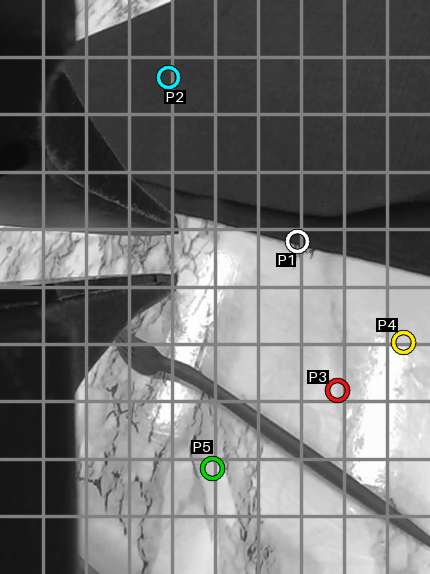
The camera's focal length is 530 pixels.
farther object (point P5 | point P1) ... Point P1.
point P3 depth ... 228 mm.
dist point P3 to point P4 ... 37 mm.
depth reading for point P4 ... 231 mm.
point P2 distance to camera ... 346 mm.
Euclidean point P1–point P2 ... 158 mm.
